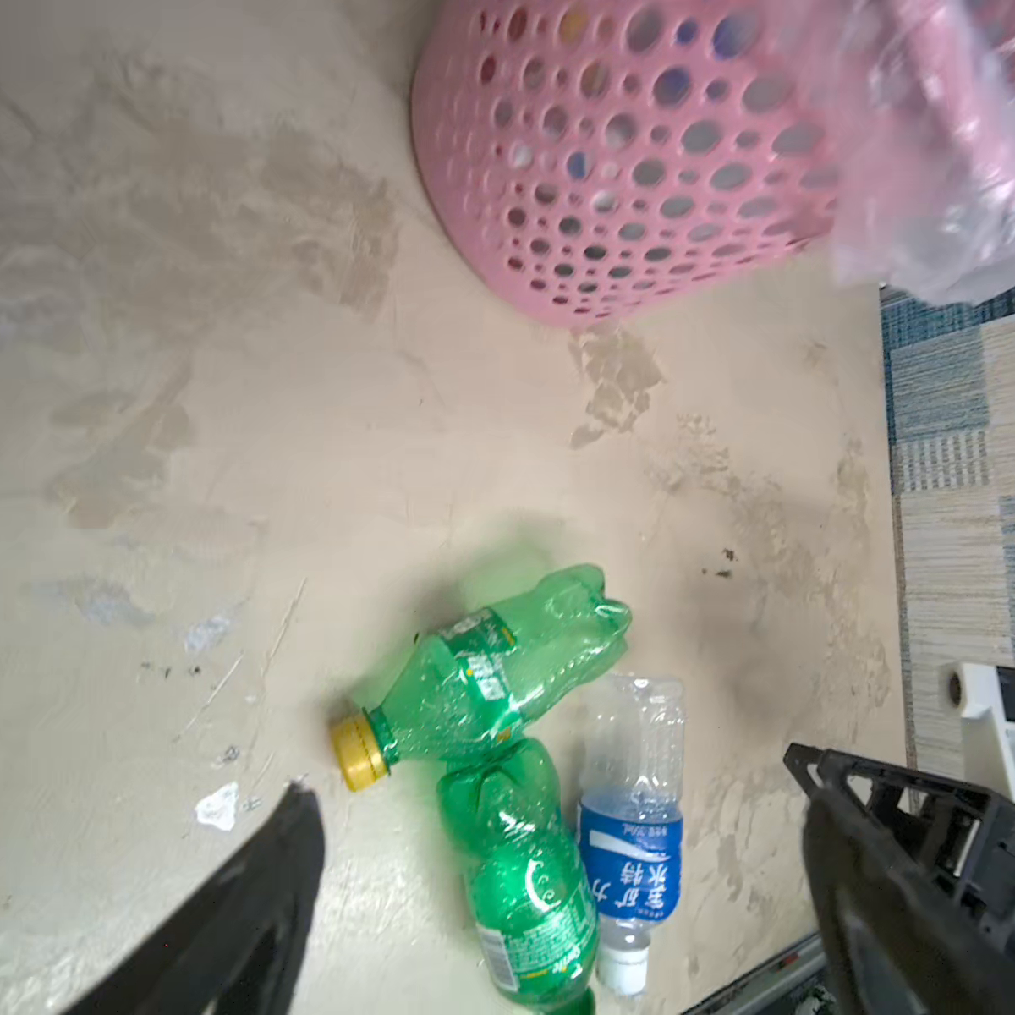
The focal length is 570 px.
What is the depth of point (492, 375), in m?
0.356
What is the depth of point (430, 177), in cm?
32.5
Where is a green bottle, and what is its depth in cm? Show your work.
Pixel: (529, 897)
Opposite edges: (468, 900), (583, 867)
Apparent size = sqrt((583 - 468)^2 + (900 - 867)^2) = 120 px
Physical size ≈ 5.8 cm
Depth = focal length * physical size / apparent size = 570 * 5.8 / 120 = 27.6 cm
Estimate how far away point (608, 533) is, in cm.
40.5
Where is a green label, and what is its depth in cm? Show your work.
Pixel: (535, 957)
Opposite edges: (489, 966), (595, 927)
Apparent size = sqrt((595 - 489)^2 + (966 - 927)^2) = 113 px
Physical size ≈ 5.4 cm
Depth = focal length * physical size / apparent size = 570 * 5.4 / 113 = 27.2 cm
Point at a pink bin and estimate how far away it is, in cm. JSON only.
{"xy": [625, 160], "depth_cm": 23.7}
